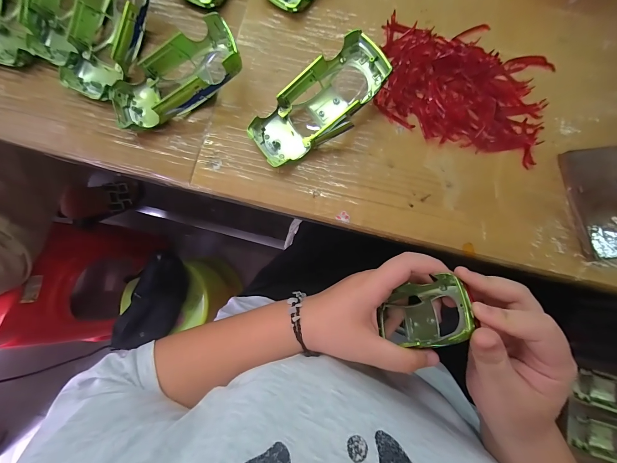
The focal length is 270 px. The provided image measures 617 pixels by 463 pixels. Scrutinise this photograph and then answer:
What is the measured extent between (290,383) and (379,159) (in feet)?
0.684

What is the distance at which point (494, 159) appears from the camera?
0.256m

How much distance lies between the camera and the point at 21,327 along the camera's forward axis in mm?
592

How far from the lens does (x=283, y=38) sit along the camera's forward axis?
0.279m

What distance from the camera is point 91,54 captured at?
0.890ft

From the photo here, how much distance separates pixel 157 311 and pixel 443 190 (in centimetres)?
74.5

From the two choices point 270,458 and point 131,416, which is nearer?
point 270,458

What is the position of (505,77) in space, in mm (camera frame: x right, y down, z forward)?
(193, -152, 265)

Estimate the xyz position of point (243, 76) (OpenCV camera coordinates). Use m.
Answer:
(-0.066, -0.158, 0.274)

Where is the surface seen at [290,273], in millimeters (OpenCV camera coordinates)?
(-31, 72, 463)

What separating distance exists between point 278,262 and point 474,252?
299mm

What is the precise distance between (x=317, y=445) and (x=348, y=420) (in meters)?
0.031

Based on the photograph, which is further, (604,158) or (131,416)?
(604,158)

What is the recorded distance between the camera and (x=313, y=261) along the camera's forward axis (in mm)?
467

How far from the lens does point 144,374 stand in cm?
25.6

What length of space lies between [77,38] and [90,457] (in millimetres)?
350

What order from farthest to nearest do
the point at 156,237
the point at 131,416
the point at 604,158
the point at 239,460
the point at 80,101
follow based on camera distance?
the point at 156,237 > the point at 80,101 > the point at 604,158 > the point at 131,416 > the point at 239,460

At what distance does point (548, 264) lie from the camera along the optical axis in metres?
0.238

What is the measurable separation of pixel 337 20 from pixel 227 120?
155mm

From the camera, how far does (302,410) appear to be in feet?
0.638

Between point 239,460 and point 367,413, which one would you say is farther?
point 367,413

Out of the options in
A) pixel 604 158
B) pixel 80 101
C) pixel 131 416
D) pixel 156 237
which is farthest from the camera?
pixel 156 237

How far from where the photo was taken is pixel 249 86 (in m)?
0.275
